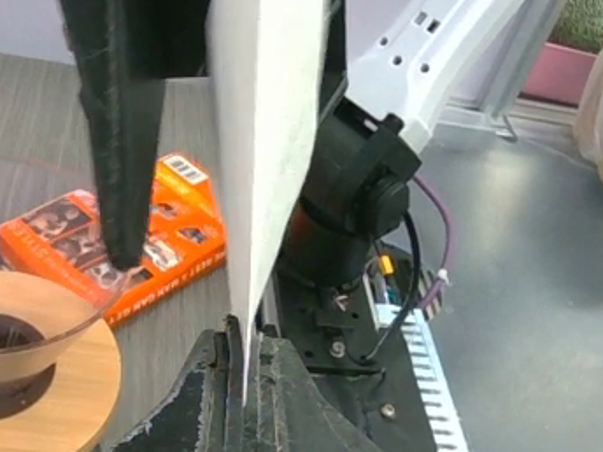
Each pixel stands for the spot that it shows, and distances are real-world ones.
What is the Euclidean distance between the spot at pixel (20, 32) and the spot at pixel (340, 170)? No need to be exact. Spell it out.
forty-one centimetres

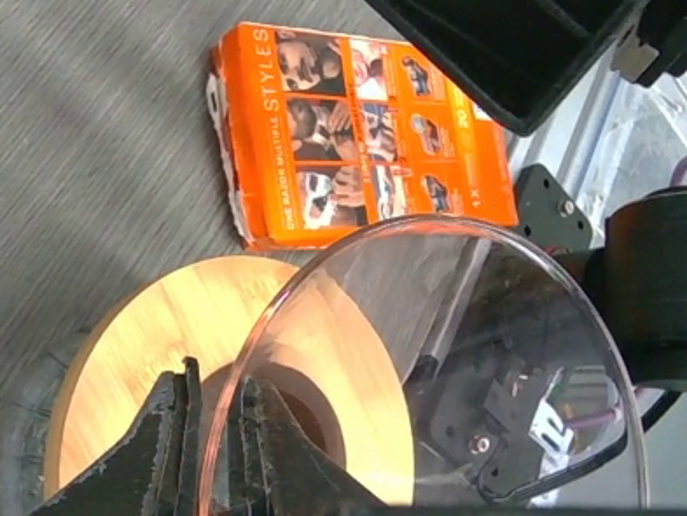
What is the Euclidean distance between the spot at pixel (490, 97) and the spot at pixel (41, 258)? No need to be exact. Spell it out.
nineteen centimetres

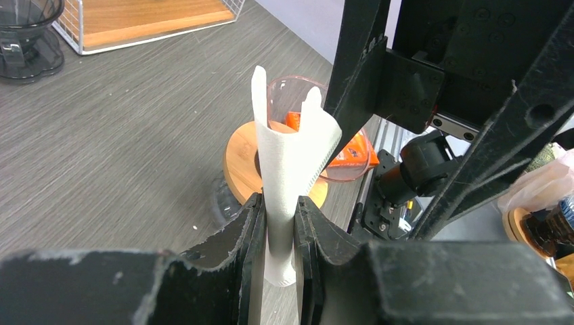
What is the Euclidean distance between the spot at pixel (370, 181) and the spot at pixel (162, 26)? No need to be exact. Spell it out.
forty-four centimetres

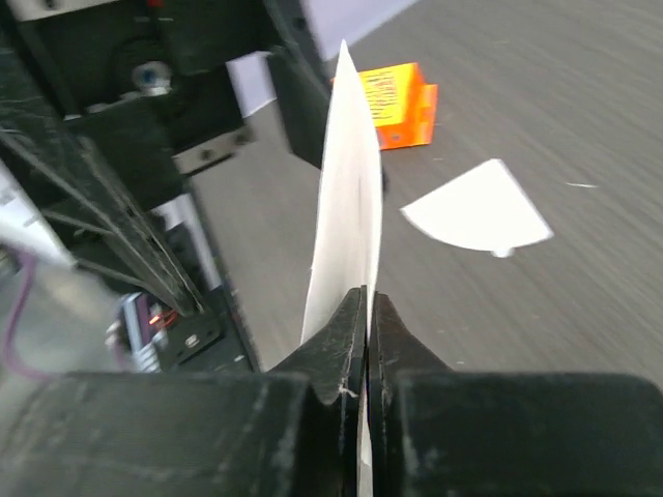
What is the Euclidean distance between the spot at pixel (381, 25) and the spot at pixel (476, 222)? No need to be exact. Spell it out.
forty-one centimetres

